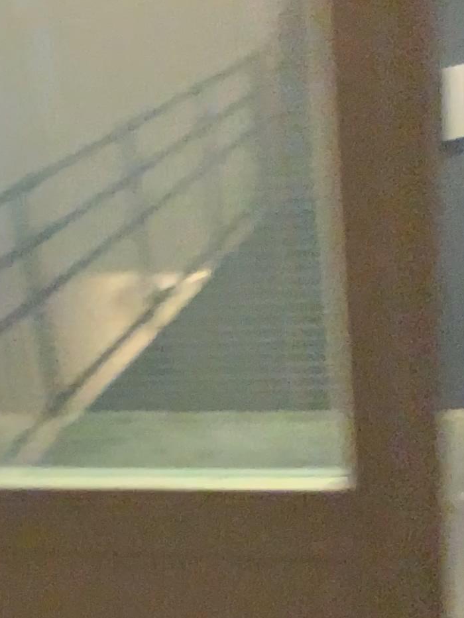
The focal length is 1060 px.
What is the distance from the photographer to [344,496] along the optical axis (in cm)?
105

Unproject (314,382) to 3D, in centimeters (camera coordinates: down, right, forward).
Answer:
(7, 8, 103)

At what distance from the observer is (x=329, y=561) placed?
1.08m

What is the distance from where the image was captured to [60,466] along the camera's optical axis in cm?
110

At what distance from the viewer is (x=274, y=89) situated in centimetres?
94

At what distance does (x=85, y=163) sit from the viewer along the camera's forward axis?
3.21ft

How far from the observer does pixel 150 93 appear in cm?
95

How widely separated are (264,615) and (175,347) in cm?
31

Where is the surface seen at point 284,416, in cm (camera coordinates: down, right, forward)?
(11, 5, 105)

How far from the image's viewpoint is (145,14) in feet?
3.03

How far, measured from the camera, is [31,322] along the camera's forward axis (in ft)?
3.44

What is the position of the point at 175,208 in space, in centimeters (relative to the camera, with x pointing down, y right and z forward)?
(-9, -5, 98)

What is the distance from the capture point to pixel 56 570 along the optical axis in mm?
1131
